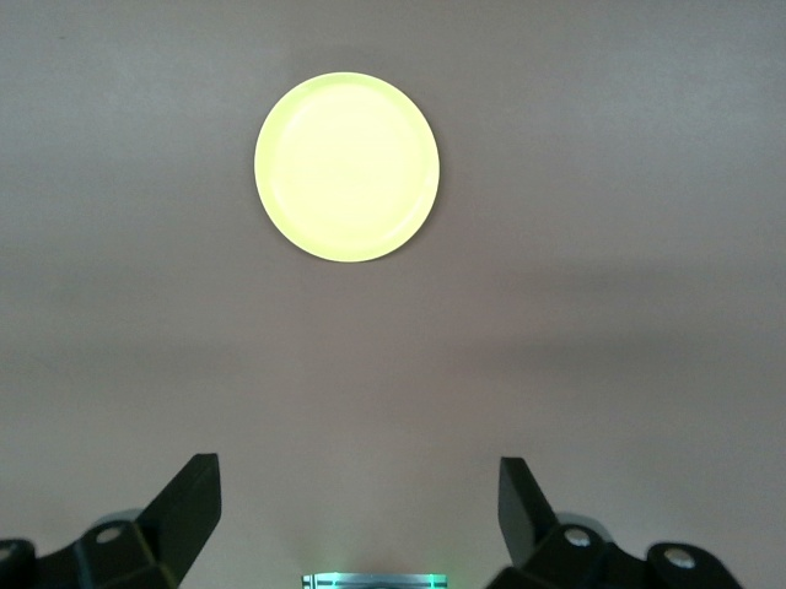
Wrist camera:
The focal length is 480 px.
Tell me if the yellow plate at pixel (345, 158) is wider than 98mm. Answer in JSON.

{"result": true}

